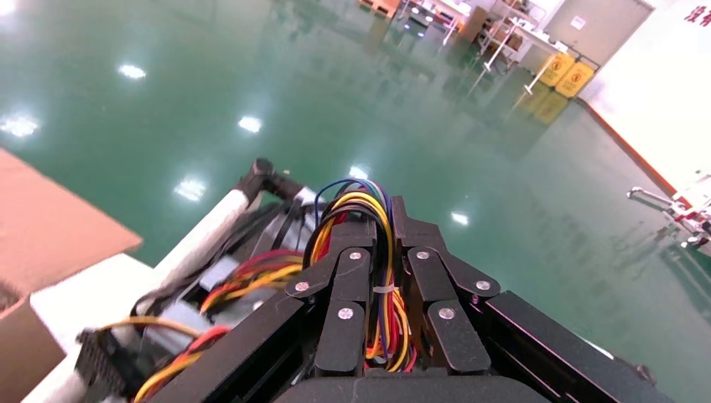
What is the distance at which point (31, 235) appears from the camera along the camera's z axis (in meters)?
0.330

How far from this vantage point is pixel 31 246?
32.2cm

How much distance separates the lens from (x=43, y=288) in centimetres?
29.8

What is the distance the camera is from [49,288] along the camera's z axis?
0.301 m
